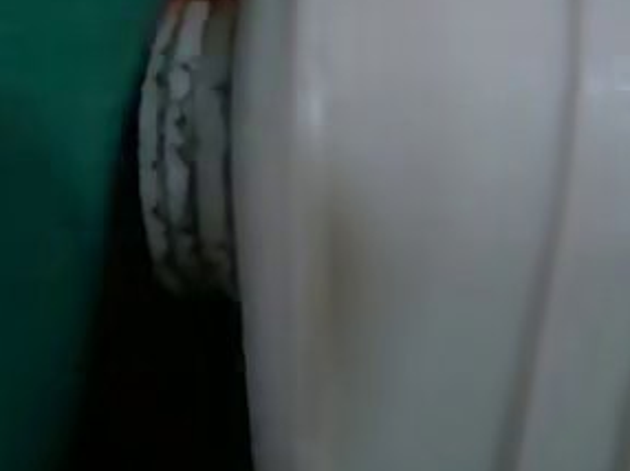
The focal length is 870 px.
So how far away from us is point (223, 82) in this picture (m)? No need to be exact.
0.06

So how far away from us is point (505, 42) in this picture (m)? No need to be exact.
0.05

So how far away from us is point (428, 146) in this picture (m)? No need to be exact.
0.05

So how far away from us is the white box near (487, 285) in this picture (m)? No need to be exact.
0.05

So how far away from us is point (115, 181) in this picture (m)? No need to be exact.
0.06

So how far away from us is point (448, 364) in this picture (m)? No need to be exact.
0.06

